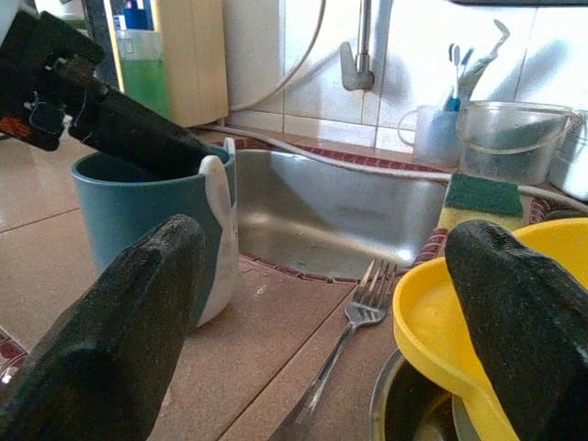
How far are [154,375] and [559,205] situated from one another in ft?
1.602

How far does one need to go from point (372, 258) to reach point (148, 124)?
454 millimetres

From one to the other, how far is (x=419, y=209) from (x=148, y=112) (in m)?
0.416

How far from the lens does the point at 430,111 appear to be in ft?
1.694

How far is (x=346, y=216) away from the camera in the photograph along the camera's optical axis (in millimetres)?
610

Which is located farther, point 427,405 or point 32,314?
point 32,314

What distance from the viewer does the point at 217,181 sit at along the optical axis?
0.175 meters

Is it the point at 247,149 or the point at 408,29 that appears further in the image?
the point at 247,149

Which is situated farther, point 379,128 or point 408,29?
point 379,128

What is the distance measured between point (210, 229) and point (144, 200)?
0.035 meters

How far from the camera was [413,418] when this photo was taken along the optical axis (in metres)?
0.152

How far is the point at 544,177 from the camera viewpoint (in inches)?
17.37

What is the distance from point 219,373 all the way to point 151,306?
14.2 centimetres

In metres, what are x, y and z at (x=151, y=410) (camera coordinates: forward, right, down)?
(0.069, -0.027, 0.036)

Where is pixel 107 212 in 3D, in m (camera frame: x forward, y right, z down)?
(0.164, -0.083, -0.002)

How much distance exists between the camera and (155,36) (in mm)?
526

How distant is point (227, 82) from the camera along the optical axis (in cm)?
76.0

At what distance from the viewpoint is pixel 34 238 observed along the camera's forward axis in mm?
327

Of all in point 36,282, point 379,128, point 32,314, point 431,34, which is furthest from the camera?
point 379,128

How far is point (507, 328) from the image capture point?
0.073 meters

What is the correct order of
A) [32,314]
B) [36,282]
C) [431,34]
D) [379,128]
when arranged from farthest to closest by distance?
[379,128] → [431,34] → [36,282] → [32,314]

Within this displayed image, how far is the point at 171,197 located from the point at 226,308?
0.103 m

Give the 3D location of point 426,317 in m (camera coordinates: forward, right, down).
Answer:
(0.139, 0.049, 0.038)
